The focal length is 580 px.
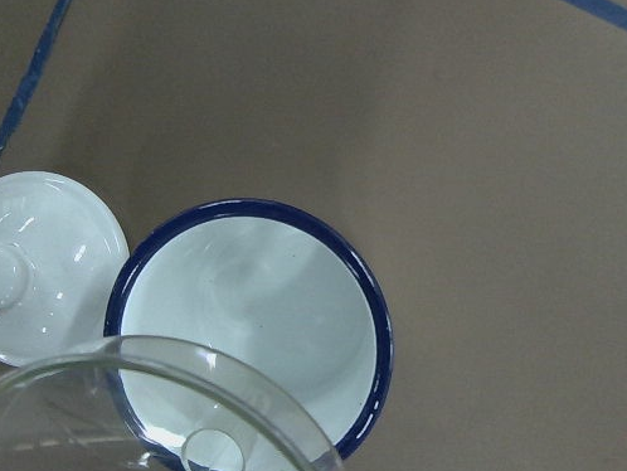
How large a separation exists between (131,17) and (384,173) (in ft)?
0.537

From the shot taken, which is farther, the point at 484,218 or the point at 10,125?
the point at 10,125

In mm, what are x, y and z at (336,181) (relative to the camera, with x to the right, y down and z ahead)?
(12, -29, 312)

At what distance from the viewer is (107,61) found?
1.066 ft

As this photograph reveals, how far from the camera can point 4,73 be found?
0.332 m

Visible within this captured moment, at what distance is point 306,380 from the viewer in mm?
302

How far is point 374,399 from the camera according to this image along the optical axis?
0.718 ft

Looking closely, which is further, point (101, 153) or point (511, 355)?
point (101, 153)

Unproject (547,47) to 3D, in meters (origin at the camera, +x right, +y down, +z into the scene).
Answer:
(0.119, -0.096, 0.297)

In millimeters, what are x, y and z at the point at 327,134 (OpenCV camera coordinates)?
(8, -54, 312)

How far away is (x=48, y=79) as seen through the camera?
32.9 centimetres

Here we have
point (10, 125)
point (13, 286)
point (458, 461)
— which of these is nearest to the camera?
point (13, 286)

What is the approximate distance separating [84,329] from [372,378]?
16.6 cm

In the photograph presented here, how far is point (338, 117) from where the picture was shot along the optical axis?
0.311 metres

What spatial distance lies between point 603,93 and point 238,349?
22.8 cm

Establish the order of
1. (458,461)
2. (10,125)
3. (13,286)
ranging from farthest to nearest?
(10,125), (458,461), (13,286)

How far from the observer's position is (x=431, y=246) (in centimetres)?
30.8

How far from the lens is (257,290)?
30.2 centimetres

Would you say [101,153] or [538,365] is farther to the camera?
[101,153]

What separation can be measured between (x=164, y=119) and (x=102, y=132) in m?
0.036

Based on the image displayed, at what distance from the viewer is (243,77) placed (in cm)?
31.6

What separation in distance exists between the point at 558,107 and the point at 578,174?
36mm

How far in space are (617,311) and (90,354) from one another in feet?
0.827
